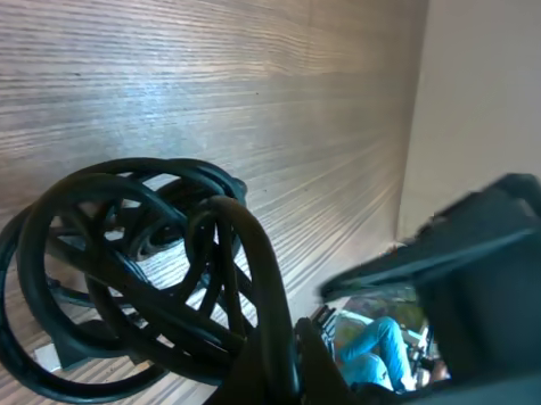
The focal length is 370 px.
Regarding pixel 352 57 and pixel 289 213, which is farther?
pixel 352 57

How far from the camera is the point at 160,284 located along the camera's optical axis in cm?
27.2

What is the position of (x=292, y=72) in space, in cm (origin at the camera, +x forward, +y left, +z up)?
(35.6, -2.1, 12.6)

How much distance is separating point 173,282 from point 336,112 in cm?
29.1

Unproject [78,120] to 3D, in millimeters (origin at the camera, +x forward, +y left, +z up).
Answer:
(198, 101, 43)

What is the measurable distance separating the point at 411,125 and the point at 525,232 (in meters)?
0.709

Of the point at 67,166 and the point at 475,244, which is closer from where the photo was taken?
the point at 475,244

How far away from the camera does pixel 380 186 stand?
0.686m

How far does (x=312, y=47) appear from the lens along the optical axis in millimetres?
375

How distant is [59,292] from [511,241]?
221 mm

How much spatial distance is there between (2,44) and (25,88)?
0.019m

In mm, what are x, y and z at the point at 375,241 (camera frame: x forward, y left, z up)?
(742, -214, -80)

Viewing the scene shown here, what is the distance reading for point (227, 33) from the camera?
0.273 metres

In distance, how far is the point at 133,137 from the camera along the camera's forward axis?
0.228 metres

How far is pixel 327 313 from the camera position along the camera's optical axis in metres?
0.562

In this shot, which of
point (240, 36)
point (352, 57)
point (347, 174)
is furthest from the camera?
point (347, 174)

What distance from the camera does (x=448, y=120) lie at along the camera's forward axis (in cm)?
74.3

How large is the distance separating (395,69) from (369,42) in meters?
0.141

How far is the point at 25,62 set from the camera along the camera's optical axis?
17.2cm

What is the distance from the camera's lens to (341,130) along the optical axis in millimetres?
480

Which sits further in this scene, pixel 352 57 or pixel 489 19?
pixel 489 19

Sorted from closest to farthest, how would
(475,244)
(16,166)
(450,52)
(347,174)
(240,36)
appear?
(475,244) < (16,166) < (240,36) < (347,174) < (450,52)

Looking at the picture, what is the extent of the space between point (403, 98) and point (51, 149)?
0.640m
